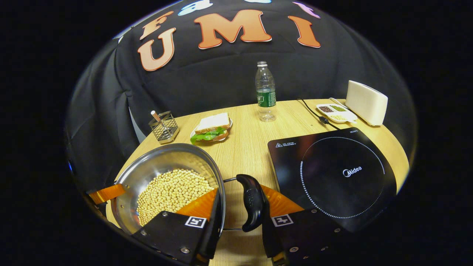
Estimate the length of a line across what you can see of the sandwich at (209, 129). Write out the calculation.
True size: about 12.1 cm
Endpoints: (194, 133), (230, 124)
Apparent size = sqrt((230 - 194)^2 + (133 - 124)^2) = 37 px
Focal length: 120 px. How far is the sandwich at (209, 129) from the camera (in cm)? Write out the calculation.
Distance = focal length * true size / apparent size = 120 * 12.1 / 37 = 39.2 cm
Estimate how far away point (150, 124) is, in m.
0.352
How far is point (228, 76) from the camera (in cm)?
54.6
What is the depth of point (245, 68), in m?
0.511
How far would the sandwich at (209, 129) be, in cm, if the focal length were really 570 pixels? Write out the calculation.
Distance = focal length * true size / apparent size = 570 * 12.1 / 37 = 186.4 cm
